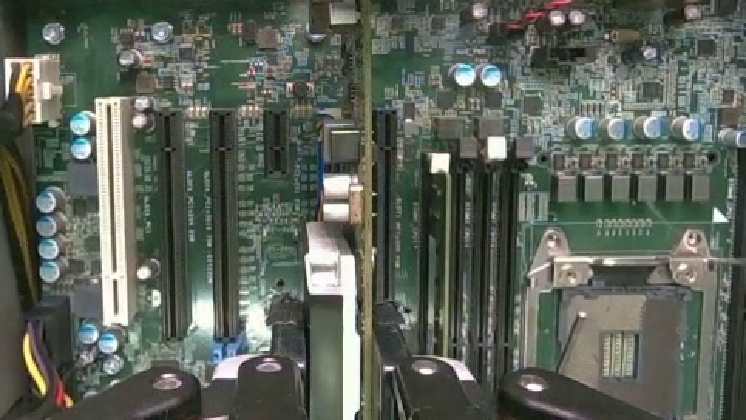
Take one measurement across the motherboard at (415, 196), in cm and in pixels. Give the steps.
True span: about 27.0 cm
Edge pixels: (40, 192), (735, 200)
Apparent span = sqrt((735 - 40)^2 + (200 - 192)^2) = 695 px
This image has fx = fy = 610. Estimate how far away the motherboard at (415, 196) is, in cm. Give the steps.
Distance from the camera = focal length * true span / apparent span = 610 * 27.0 / 695 = 23.7 cm
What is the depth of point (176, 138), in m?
0.231
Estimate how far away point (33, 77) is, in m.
0.209
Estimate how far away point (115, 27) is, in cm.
23.1
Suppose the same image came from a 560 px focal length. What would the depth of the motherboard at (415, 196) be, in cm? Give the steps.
Distance from the camera = focal length * true span / apparent span = 560 * 27.0 / 695 = 21.8 cm
